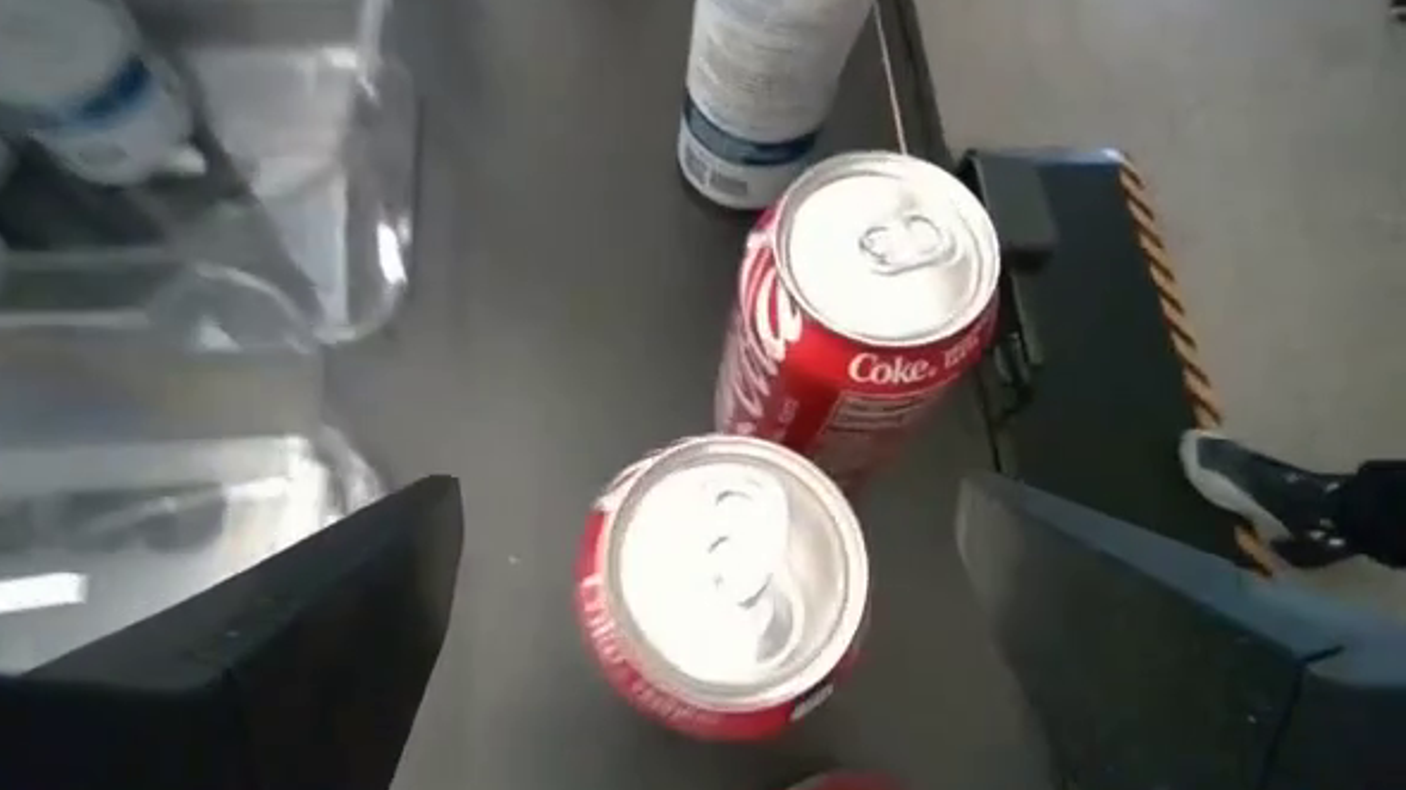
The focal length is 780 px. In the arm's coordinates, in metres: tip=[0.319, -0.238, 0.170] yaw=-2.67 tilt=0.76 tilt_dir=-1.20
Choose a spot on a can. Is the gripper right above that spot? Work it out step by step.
Can: at (724, 566)
Spot straight below the gripper: (675, 577)
Error right in the picture ~ 0.010 m
Error up in the picture ~ 0.002 m
Picture right, in the arm's axes = (cos(yaw), sin(yaw)) = (cos(-2.67), sin(-2.67)) = (-0.891, -0.454)
Picture up, in the arm's axes = (-sin(yaw), cos(yaw)) = (0.454, -0.891)
Move = error right * picture right + error up * picture up = 0.010 * (-0.891, -0.454) + 0.002 * (0.454, -0.891) = (-0.008, -0.006) m
New position = tip + move = (0.319, -0.238) + (-0.008, -0.006) = (0.311, -0.244) m
Distance to move = sqrt((-0.008)**2 + (-0.006)**2) = 0.010 m
Lined up (within 0.02 m)? 0.010 < 0.02, so yes
